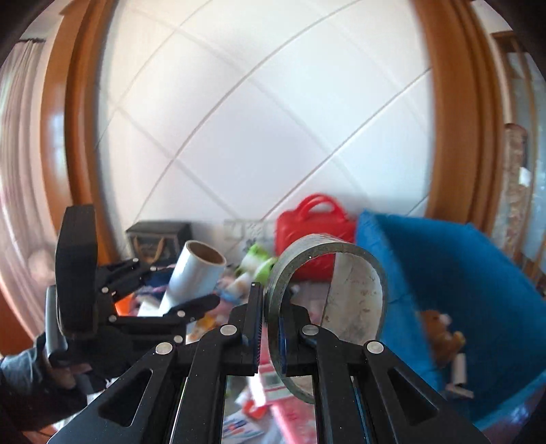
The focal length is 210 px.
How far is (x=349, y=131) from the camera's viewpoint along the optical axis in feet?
2.163

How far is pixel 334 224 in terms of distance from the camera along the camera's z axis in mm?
645

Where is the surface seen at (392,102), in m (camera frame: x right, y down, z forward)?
(0.477, -0.505, 0.591)

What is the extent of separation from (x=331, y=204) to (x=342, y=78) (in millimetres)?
476

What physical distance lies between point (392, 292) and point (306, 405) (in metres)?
0.269

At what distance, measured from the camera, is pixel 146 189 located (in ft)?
2.534

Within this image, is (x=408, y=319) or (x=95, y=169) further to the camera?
(x=95, y=169)

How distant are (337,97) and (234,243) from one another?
69.5 cm

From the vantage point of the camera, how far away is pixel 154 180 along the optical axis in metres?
0.756

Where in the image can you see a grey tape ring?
(358, 294)

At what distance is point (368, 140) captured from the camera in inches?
26.26

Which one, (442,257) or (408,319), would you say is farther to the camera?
(442,257)

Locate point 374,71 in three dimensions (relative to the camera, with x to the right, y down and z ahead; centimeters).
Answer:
(40.0, -61.2, 54.5)

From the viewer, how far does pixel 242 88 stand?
612 mm

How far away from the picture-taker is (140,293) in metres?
0.606

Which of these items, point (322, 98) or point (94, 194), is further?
point (94, 194)

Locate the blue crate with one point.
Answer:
(478, 273)

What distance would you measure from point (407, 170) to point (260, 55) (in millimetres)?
724

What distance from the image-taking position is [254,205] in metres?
0.793
